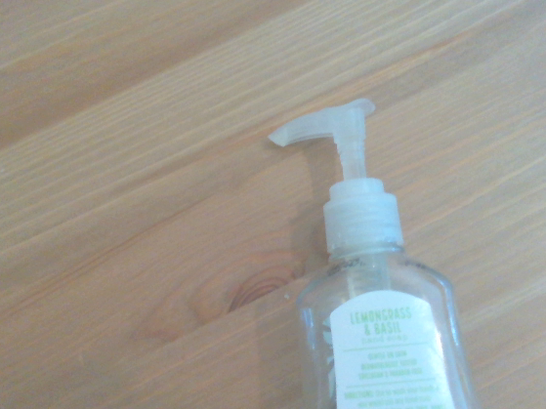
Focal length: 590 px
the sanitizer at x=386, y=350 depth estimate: 7.5 inches
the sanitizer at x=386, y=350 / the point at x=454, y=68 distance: 5.0 inches
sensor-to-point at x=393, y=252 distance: 8.1 inches
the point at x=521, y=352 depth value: 8.7 inches
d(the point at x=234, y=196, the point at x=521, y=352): 4.9 inches
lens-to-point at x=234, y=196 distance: 9.5 inches
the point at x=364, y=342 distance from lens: 7.6 inches
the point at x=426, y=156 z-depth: 9.5 inches
